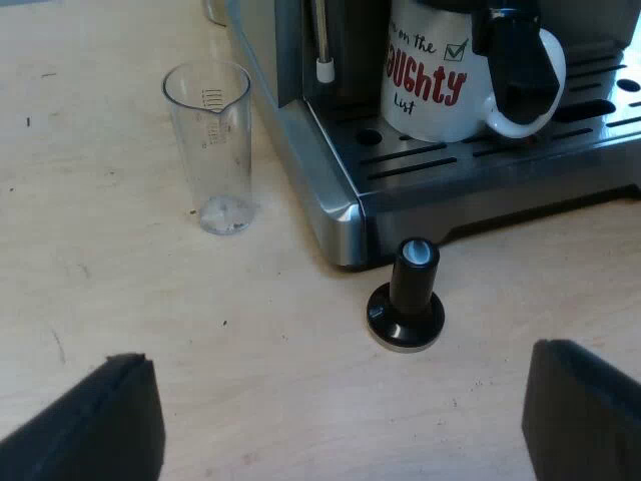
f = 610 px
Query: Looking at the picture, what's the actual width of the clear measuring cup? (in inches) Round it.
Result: 2
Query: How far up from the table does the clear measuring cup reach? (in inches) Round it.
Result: 4
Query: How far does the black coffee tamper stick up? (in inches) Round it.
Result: 3
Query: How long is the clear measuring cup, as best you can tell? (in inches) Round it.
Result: 5
